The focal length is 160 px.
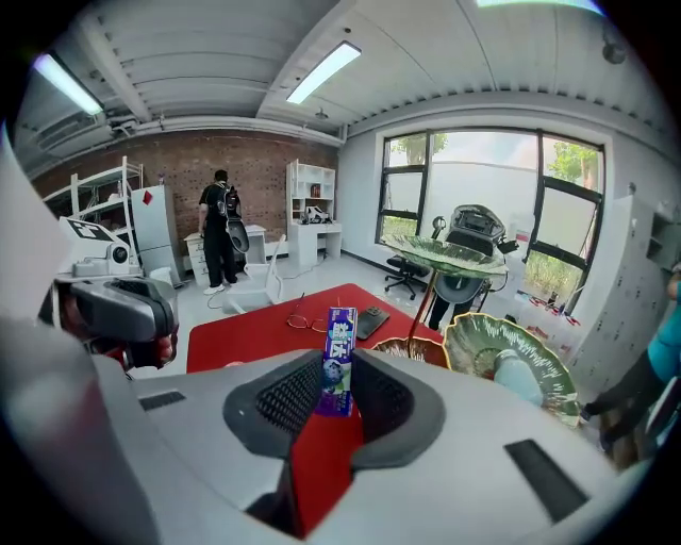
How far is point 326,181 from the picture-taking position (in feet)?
10.54

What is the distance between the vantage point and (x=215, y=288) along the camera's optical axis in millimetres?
1952

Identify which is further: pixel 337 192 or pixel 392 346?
pixel 337 192

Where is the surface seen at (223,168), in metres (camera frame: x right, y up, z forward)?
(-2.019, 1.792, 2.198)

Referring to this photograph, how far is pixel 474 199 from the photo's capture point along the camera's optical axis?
1.85 metres

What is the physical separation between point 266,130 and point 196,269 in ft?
8.90

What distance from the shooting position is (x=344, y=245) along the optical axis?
3.86m

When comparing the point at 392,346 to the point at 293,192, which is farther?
the point at 293,192

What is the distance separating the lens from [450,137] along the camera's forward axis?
71.37 inches

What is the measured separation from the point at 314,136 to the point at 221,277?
309.1cm

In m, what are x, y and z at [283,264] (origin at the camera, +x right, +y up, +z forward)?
(-1.096, 0.117, 3.101)

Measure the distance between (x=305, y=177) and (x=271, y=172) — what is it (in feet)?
2.22

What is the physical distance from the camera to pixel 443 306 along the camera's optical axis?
4.127ft

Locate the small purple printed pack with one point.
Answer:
(342, 346)

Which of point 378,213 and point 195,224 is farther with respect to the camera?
point 378,213

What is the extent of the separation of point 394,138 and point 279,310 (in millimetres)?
3600

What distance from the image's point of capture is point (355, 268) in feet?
10.12

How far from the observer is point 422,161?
2294 millimetres
